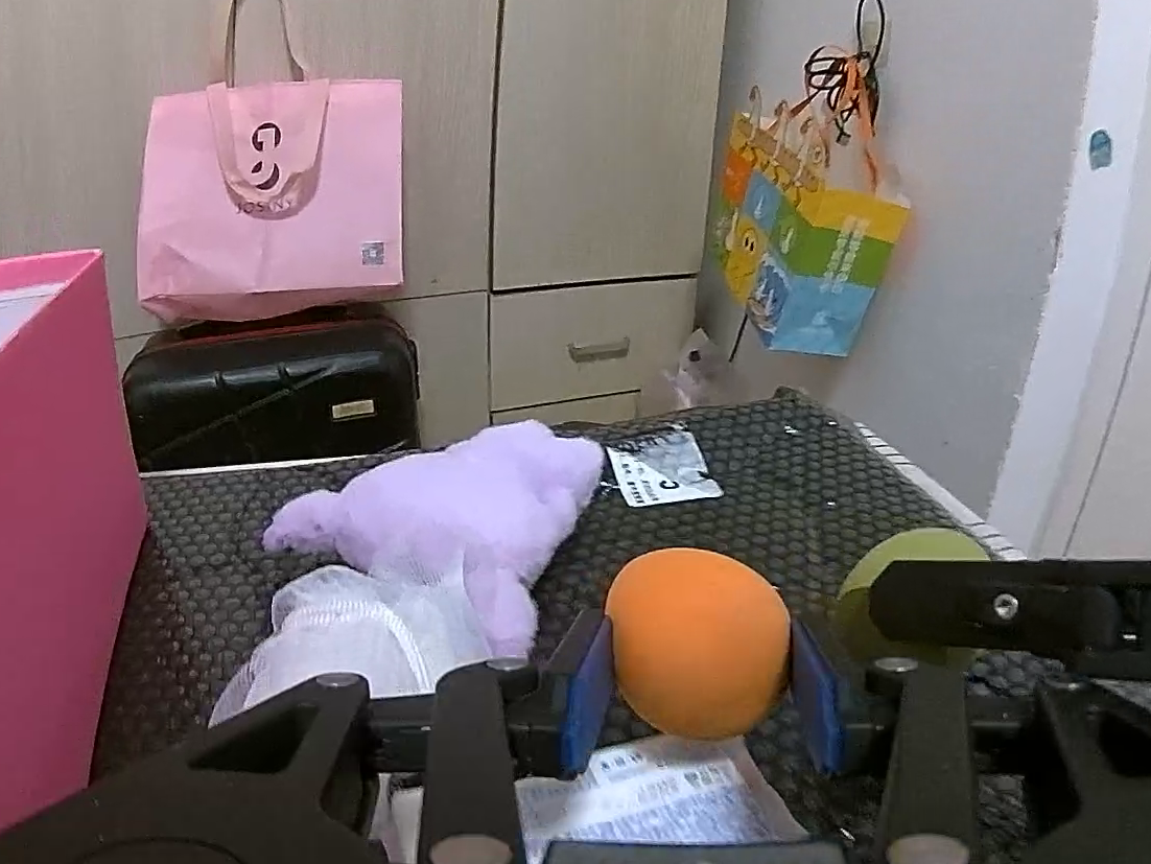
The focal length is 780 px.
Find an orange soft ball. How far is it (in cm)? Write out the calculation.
Position in the image: (696, 637)
Opposite edges: (697, 550), (697, 739)
Size in the image = 739 - 550 = 189 px
Actual size: about 3.7 cm
Distance from the camera = focal length * actual size / size in the image = 780 * 3.7 / 189 = 15.3 cm
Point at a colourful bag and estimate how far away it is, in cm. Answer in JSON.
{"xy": [808, 261], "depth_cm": 79.6}
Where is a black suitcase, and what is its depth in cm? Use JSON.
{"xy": [265, 398], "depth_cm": 74.0}
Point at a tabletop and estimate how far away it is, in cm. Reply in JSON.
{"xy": [790, 481], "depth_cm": 33.5}
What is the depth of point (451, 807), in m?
0.07
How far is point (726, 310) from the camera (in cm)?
118.7
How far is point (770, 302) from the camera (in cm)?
84.9
